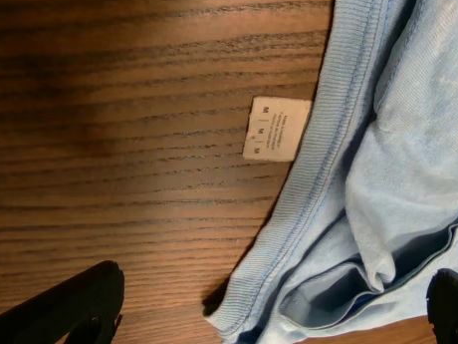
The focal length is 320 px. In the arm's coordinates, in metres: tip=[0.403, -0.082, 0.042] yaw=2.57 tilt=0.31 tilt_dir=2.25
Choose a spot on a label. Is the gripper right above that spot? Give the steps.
Label: pixel (280, 114)
Going straight down, the gripper lands at: (239, 182)
Error right in the image ≈ 0.017 m
Error up in the image ≈ 0.030 m
Image right, in the arm's axes = (cos(yaw), sin(yaw)) = (cos(2.57), sin(2.57)) = (-0.841, 0.541)
Image up, in the arm's axes = (-sin(yaw), cos(yaw)) = (-0.541, -0.841)
Move = error right * image right + error up * image up = 0.017 * (-0.841, 0.541) + 0.030 * (-0.541, -0.841) = (-0.031, -0.016) m
Target = tip + move = (0.403, -0.082) + (-0.031, -0.016) = (0.372, -0.098) m
Distance to move = sqrt((-0.031)^2 + (-0.016)^2) = 0.035 m
Lined up (within 0.02 m)? 0.035 >= 0.02, so no
